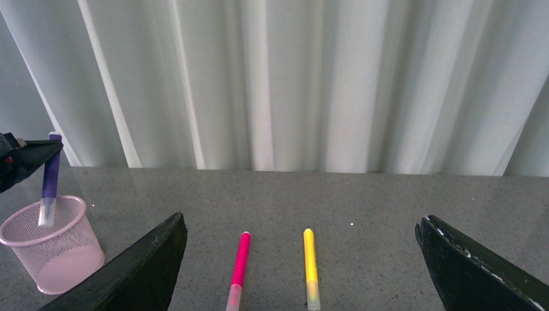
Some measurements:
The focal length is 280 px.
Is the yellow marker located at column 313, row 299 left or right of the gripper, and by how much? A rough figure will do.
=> Right 40 millimetres.
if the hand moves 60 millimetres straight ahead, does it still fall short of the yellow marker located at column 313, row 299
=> Yes.
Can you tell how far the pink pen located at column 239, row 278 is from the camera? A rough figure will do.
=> 387 millimetres.
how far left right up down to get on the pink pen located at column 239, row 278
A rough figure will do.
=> Left 59 millimetres and down 262 millimetres.
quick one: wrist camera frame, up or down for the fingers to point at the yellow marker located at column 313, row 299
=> Down.
